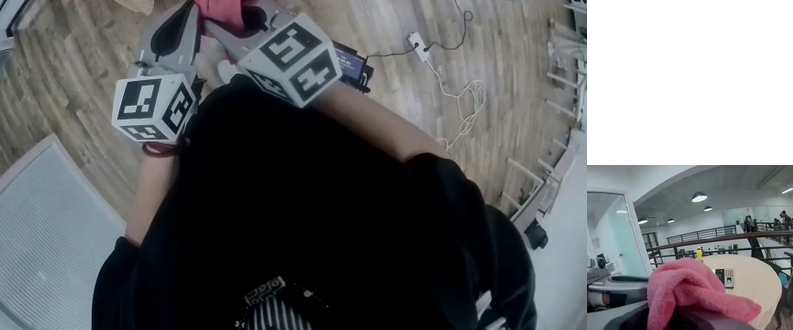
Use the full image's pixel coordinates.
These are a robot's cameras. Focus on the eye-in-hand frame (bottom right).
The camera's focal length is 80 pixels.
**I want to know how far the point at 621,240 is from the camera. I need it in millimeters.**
2021 millimeters

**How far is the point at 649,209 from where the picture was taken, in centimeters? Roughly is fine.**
581 centimeters

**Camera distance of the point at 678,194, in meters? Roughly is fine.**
5.67 meters

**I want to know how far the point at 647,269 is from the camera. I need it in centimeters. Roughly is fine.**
208 centimeters

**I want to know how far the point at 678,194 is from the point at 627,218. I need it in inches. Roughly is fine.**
197 inches

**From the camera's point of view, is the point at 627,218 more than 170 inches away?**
nope

